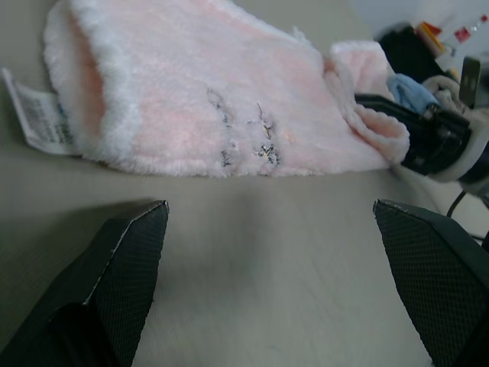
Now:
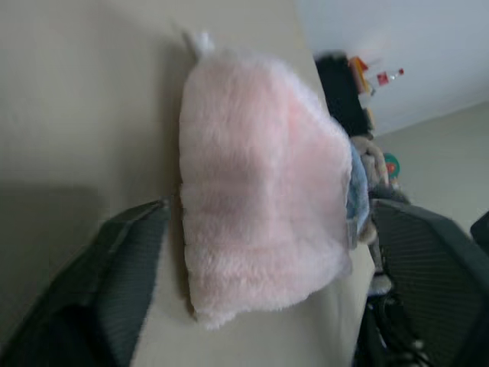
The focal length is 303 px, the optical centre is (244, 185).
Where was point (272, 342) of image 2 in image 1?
[354, 209]
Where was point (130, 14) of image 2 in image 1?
out of view
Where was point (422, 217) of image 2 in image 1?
on the gripper
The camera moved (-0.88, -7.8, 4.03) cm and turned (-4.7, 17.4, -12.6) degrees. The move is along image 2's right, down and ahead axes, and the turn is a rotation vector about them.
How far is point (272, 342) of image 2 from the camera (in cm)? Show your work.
In image 1: (354, 209)
Lens distortion: small
Without the rotation = (354, 209) rotated by (4.7, -17.4, 12.6) degrees = (253, 196)
Disparity in y = 196 - 342 = -146 px
Pixels from centre = 196 - 185 = 11 px
Depth = (focal length × move down - pixels from centre × move ahead) / disparity = (303 × (-7.8) - 11 × 4.03) / (-146) = (-2363.4 - 44.33) / (-146) = -2407.73 / (-146) = 16.5 cm
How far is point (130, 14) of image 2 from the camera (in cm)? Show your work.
In image 1: out of view, so can't triangulate
Depth by eye ≈ 12.7 cm
